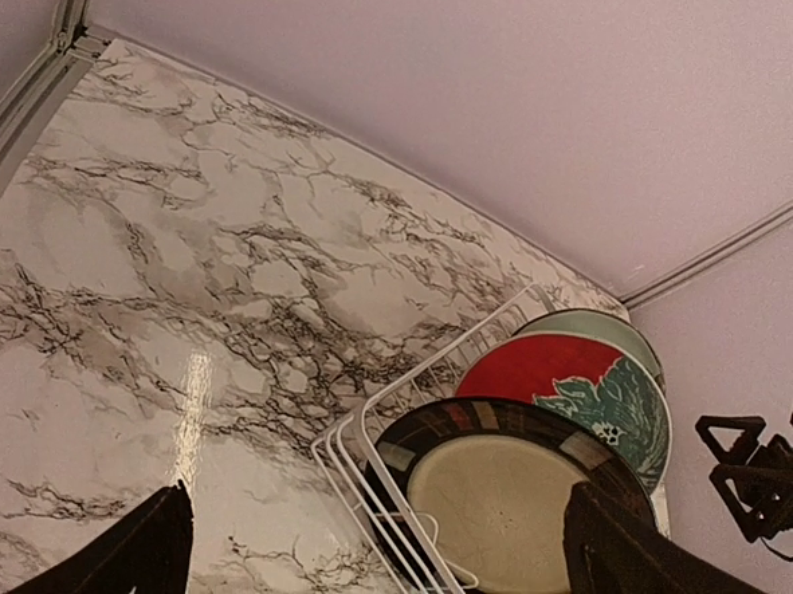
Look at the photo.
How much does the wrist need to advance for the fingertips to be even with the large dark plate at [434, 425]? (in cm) 16.0 centimetres
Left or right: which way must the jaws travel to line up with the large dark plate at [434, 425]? Right
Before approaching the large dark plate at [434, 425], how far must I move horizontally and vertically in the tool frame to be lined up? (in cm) 4.0 centimetres to the right, 12.0 centimetres down
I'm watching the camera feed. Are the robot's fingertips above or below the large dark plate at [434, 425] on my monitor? Below
